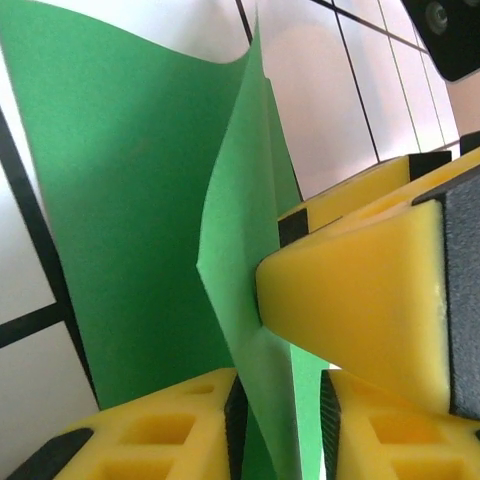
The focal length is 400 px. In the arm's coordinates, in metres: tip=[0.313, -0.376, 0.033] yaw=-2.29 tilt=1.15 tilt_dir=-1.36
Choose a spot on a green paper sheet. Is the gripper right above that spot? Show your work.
Green paper sheet: pixel (132, 120)
Spot straight below the gripper: (284, 386)
Offset right in the image ≈ -0.036 m
Offset up in the image ≈ 0.064 m
Image right, in the arm's axes = (cos(yaw), sin(yaw)) = (cos(-2.29), sin(-2.29)) = (-0.659, -0.752)
Image up, in the arm's axes = (-sin(yaw), cos(yaw)) = (0.752, -0.659)
Move = offset right * image right + offset up * image up = -0.036 * (-0.659, -0.752) + 0.064 * (0.752, -0.659) = (0.072, -0.015) m
Goal = tip + move = (0.313, -0.376) + (0.072, -0.015) = (0.385, -0.391) m
Distance to move = sqrt(0.072^2 + (-0.015)^2) = 0.074 m
Lined up (within 0.02 m)? 0.074 >= 0.02, so no
